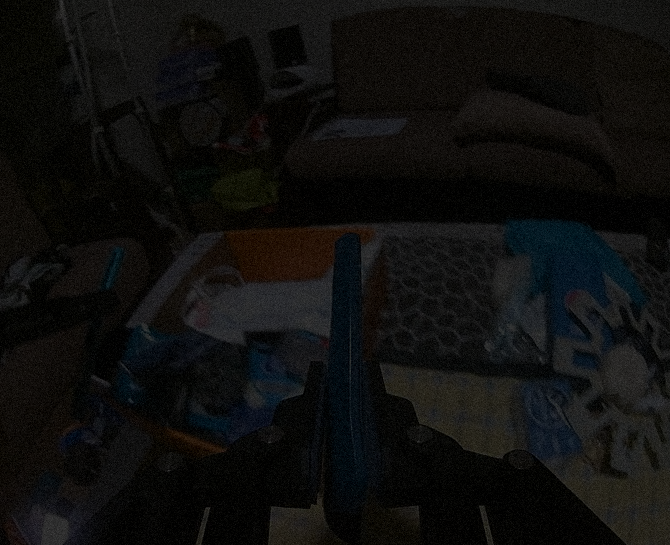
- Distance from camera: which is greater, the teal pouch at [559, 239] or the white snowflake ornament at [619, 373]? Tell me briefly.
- Farther: the teal pouch
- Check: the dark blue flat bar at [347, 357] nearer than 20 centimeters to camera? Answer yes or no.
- yes
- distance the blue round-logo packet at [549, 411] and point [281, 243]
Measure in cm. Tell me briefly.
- Just about 38 centimeters.
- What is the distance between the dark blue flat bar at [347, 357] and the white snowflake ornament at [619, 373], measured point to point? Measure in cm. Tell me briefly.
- Estimated: 30 centimeters.
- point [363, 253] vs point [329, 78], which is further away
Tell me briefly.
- It would be point [329, 78].
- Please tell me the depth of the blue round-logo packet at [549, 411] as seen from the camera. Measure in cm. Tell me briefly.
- I'd say 23 centimeters.
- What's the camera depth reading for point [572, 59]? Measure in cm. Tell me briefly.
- About 95 centimeters.
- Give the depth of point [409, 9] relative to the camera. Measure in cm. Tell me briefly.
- That's 114 centimeters.
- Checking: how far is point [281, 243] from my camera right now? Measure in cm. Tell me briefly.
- I'd say 45 centimeters.
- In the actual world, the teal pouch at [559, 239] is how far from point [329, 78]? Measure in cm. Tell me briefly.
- My estimate is 150 centimeters.
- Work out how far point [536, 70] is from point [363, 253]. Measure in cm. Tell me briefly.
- Best guess: 139 centimeters.
